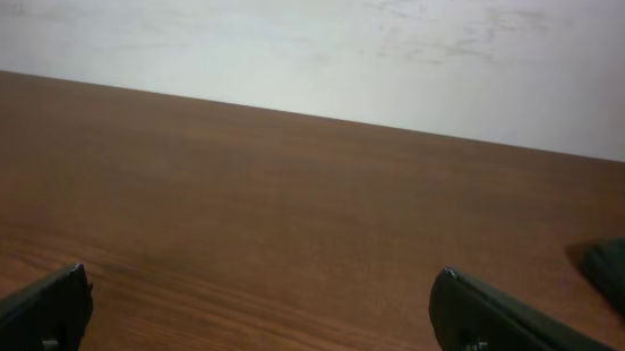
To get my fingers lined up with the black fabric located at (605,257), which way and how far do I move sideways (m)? 0.31 m to the right
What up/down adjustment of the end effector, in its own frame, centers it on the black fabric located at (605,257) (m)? 0.16 m down
